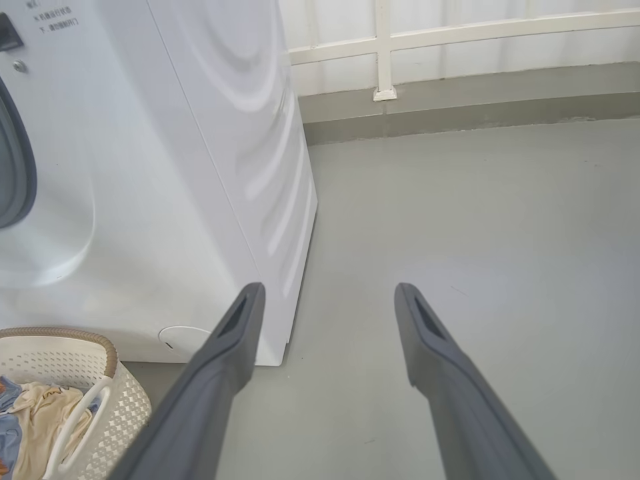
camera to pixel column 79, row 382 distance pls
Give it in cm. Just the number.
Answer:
50.1
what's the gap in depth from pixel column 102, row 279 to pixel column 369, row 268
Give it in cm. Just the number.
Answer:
23.1
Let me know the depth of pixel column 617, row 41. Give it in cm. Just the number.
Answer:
87.2
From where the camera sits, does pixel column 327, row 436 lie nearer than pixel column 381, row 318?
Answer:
yes
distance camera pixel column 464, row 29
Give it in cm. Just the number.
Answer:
82.8
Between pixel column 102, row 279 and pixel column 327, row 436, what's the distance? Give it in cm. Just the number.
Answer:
31.8
